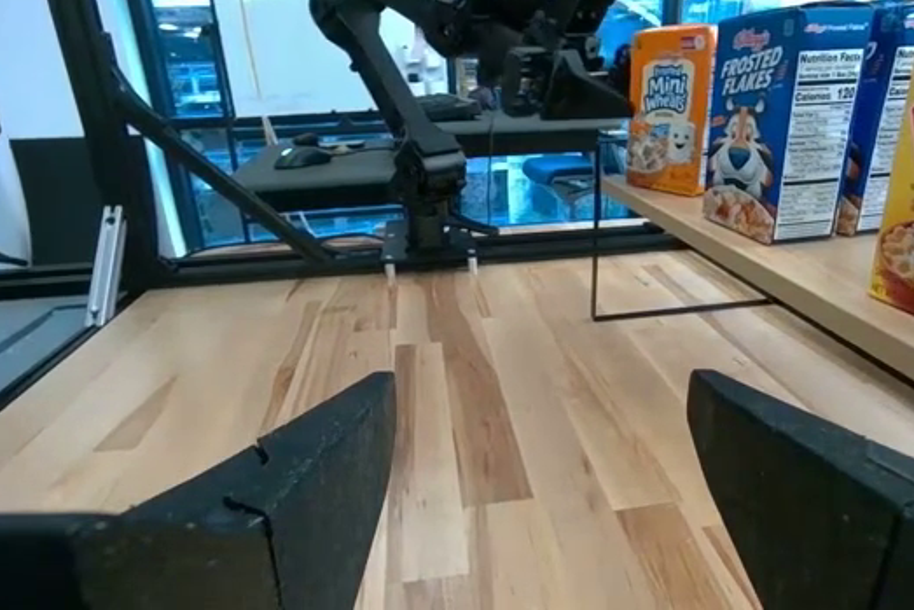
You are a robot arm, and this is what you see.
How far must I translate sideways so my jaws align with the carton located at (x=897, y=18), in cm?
Right: 19.4 centimetres

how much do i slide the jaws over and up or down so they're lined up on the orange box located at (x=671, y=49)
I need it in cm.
Right: 12.2 centimetres; up: 8.1 centimetres

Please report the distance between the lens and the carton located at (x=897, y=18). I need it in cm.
28.5 centimetres

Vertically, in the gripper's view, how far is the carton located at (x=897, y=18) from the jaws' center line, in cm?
Up: 8.8 centimetres

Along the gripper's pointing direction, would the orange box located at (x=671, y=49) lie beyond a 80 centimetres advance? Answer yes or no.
No

